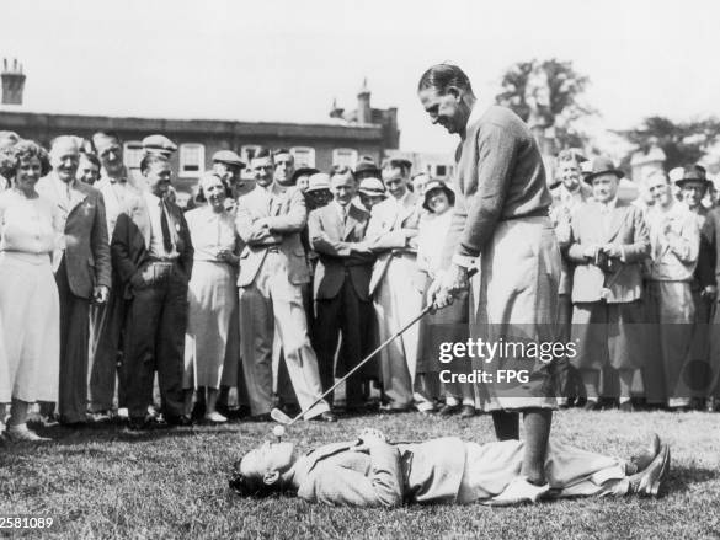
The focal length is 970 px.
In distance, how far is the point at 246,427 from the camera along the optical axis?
8.70m

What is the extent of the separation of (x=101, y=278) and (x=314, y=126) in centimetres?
4041

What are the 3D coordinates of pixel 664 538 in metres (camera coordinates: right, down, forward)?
(1.46, 1.29, 4.64)

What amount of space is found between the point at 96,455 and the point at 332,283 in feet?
13.3

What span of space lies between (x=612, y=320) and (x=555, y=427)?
247 cm

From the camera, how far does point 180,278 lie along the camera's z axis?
899 cm

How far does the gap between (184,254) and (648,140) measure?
5740cm

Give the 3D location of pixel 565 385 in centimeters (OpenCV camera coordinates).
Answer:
(232, 131, 1094)

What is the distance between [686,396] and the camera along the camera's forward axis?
10.6 m

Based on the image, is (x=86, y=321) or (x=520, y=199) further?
(x=86, y=321)

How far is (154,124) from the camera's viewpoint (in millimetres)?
46344

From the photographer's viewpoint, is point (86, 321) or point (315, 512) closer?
point (315, 512)

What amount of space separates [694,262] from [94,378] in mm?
6624

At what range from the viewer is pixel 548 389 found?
5.46 metres

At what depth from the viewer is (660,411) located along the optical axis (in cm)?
1039

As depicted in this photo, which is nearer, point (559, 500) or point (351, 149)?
point (559, 500)

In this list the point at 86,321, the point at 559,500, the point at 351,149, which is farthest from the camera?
the point at 351,149

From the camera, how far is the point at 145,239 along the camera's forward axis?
8.88 meters

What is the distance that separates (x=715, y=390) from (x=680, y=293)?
114 centimetres

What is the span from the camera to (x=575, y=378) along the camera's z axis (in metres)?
10.8

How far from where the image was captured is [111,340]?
30.7ft

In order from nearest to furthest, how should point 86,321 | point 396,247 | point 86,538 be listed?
point 86,538, point 86,321, point 396,247

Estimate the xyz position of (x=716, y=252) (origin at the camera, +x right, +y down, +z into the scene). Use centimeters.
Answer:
(398, -19, 1080)
